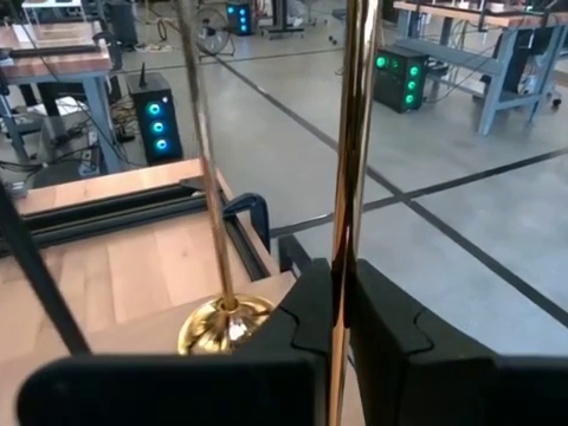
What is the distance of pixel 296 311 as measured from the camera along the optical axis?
2.86 inches

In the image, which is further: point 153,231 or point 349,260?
point 153,231

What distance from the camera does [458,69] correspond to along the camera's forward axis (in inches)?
137.29

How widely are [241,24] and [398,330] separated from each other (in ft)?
21.336

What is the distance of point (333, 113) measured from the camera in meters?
3.388

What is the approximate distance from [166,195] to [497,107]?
116.34 inches

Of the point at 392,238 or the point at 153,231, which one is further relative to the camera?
the point at 392,238

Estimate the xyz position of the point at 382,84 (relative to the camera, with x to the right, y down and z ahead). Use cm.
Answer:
(90.0, -116.7, 342.9)

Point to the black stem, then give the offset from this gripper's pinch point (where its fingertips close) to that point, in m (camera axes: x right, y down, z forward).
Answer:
(1,219), offset (-0.086, -0.016, -0.011)

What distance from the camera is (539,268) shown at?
1.665 m

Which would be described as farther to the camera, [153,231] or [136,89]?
[136,89]

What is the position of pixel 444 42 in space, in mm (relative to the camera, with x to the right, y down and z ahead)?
(1453, -1549, 3371)

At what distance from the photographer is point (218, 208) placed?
186mm

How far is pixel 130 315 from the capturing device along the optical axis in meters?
0.450

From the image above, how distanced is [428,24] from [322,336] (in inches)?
169.65

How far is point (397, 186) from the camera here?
91.28 inches

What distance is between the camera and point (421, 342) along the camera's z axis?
6.1cm

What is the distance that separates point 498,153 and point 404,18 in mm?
1856
